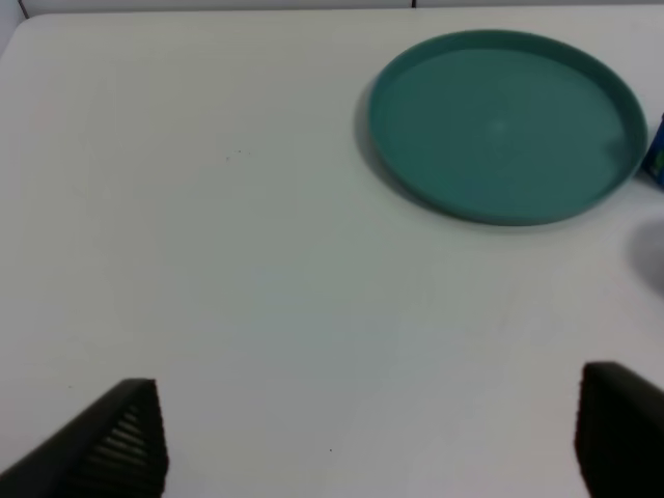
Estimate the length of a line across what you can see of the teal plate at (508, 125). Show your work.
Physical span ≈ 20.3 cm
Opposite edges: (367, 128), (646, 128)
Span in the image = 646 − 367 = 279 px
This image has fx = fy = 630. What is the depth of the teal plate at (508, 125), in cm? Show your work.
Distance from the camera = focal length × physical span ÷ span in the image = 630 × 20.3 ÷ 279 = 45.8 cm
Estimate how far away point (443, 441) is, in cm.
32.4
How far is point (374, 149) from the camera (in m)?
0.471
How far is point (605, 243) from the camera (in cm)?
40.9
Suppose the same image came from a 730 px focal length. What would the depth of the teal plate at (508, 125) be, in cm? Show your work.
Distance from the camera = focal length × physical span ÷ span in the image = 730 × 20.3 ÷ 279 = 53.1 cm
